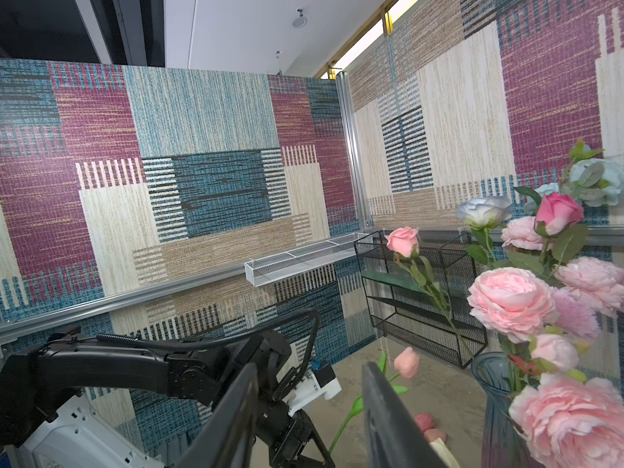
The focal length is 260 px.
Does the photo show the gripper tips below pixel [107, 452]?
no
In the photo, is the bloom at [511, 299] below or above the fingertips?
above
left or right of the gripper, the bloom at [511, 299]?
right
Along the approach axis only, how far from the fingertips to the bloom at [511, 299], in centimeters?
15.2 centimeters
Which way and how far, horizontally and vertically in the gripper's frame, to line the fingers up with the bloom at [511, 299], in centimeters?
20.5 centimeters right; 9.1 centimeters down
